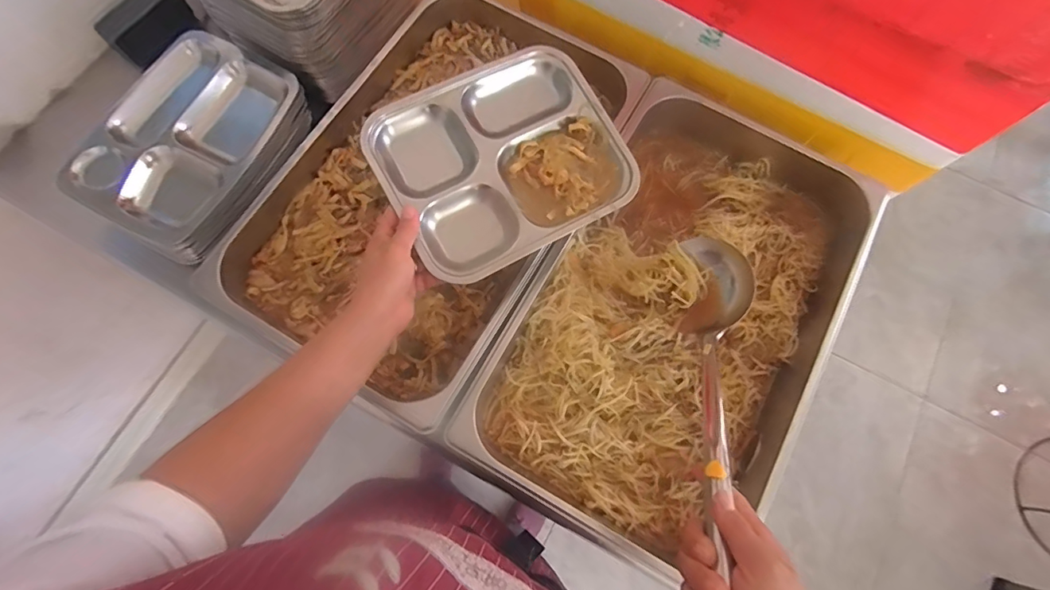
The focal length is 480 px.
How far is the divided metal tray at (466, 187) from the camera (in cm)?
50.1
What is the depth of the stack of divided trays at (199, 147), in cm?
64.9
